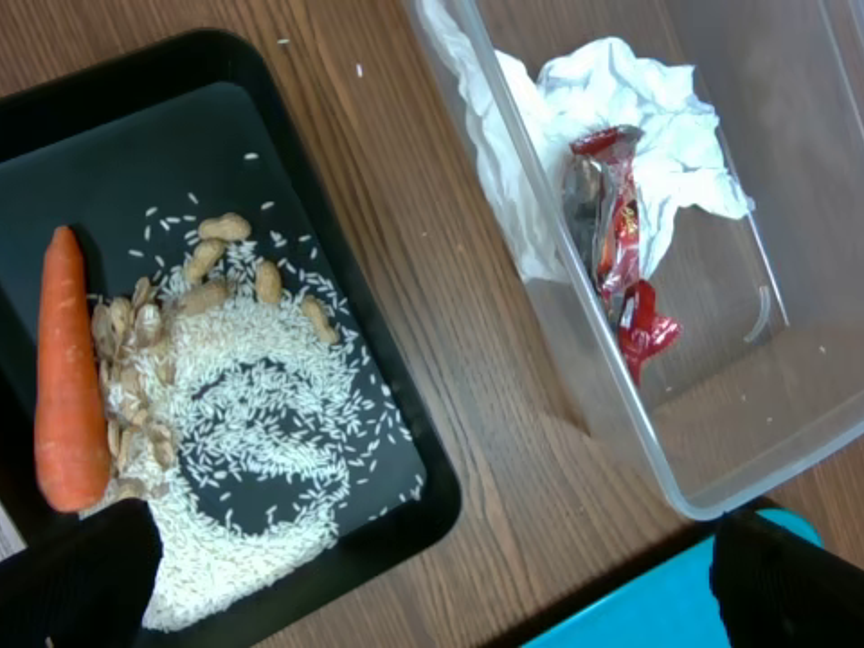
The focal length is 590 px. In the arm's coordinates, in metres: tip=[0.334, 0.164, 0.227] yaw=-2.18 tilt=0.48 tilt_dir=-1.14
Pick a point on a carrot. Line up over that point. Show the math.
Carrot: at (72, 458)
Going straight down, the gripper lands at: (327, 368)
Offset right in the image ≈ -0.118 m
Offset up in the image ≈ -0.037 m
Image right, in the arm's axes = (cos(yaw), sin(yaw)) = (cos(-2.18), sin(-2.18)) = (-0.572, -0.820)
Image up, in the arm's axes = (-sin(yaw), cos(yaw)) = (0.820, -0.572)
Move = offset right × image right + offset up × image up = -0.118 × (-0.572, -0.820) + (-0.037) × (0.820, -0.572) = (0.037, 0.118) m
New position = tip + move = (0.334, 0.164) + (0.037, 0.118) = (0.371, 0.282) m
Distance to move = √(0.037² + 0.118²) = 0.124 m
Lined up before moving (within 0.02 m)? 0.124 ≥ 0.02, so no
